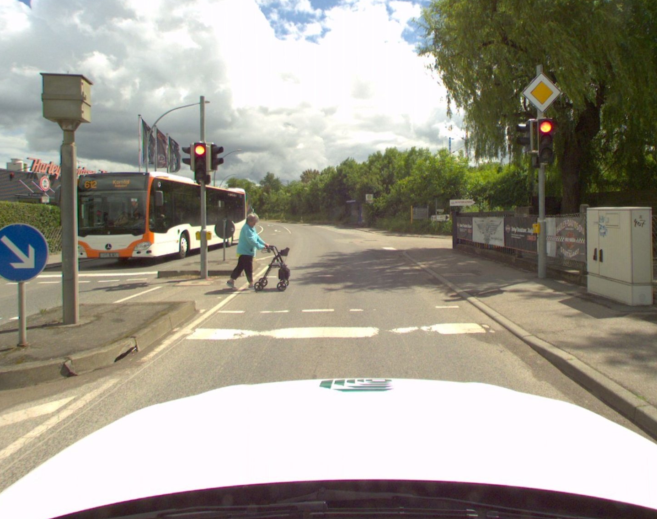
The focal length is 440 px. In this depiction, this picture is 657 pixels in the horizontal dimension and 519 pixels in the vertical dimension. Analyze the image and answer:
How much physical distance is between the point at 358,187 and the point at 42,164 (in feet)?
89.6

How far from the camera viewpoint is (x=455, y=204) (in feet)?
107

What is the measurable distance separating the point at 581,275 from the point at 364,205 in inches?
1538

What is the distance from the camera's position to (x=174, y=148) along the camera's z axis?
36147 mm

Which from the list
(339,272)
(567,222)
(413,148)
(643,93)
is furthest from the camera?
(413,148)

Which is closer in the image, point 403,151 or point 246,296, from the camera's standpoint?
point 246,296

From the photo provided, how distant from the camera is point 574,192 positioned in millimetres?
19037

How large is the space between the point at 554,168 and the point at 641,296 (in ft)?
54.5

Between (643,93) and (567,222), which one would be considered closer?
(567,222)

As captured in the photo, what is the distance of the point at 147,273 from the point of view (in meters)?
12.3

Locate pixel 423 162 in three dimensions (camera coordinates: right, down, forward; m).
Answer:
(7.95, -8.02, 35.85)

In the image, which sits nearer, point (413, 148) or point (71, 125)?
point (71, 125)

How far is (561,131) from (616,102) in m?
2.25

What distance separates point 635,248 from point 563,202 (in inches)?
603

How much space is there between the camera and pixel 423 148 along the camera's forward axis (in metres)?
40.0

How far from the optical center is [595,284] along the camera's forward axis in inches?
273

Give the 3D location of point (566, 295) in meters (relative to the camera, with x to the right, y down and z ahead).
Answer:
(3.82, 0.55, 7.01)

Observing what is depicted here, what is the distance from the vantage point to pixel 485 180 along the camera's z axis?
3659cm

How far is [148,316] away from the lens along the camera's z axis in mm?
6205

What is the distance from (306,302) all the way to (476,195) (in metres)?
32.4

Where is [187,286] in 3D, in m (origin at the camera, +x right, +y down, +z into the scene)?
(-3.01, 0.53, 9.83)

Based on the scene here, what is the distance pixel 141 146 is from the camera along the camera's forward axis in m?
28.8

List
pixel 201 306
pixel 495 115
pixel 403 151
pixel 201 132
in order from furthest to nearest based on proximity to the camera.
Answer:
pixel 403 151 > pixel 495 115 > pixel 201 132 > pixel 201 306
